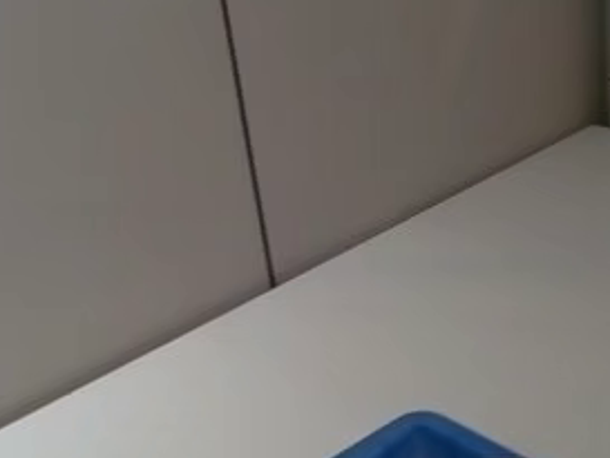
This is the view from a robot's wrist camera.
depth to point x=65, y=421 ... 519 millimetres.
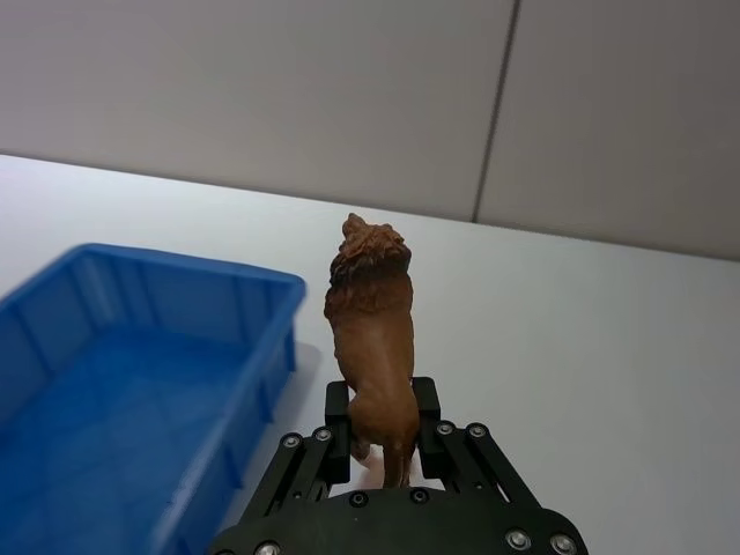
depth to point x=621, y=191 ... 475 millimetres.
